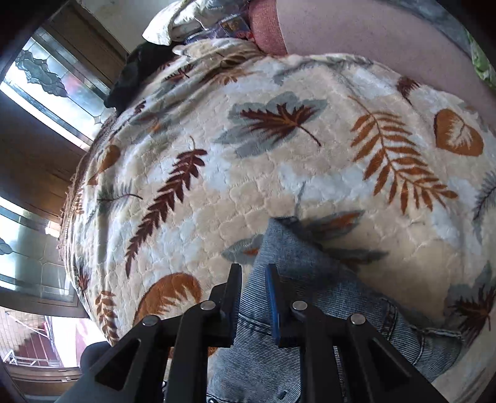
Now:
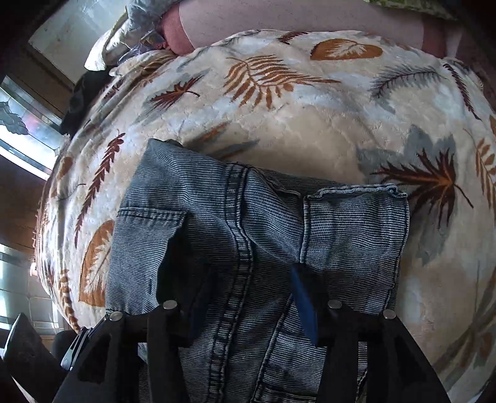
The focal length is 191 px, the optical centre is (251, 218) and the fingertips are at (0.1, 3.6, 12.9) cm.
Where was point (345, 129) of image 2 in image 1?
[452, 268]
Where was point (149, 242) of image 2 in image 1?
[291, 366]
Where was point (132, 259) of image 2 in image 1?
[263, 373]
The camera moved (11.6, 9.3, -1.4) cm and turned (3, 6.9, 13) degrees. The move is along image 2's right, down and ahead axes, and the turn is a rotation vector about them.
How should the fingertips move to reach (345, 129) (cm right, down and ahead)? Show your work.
Match in image 1: (452, 268)
Lens distortion: too large to triangulate
Depth by eye ≈ 14.6 cm
Right of the camera ≈ 8.6 cm
Down from the camera ≈ -8.2 cm
From the fingertips = (right, down, depth) - fingertips = (8.6, -8.2, 14.6) - (0.1, 3.6, 12.9) = (8.5, -11.8, 1.7) cm
Between the fingers? no
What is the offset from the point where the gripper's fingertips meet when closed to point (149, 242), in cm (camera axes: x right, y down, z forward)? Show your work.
Match in image 1: (291, 366)
Lens distortion: too large to triangulate
Depth by eye ≈ 11.8 cm
Right of the camera ≈ -7.0 cm
Down from the camera ≈ 1.6 cm
From the fingertips = (right, down, depth) - fingertips = (-7.0, 1.6, 11.8) - (0.1, 3.6, 12.9) = (-7.1, -2.0, -1.1) cm
Between the fingers? no
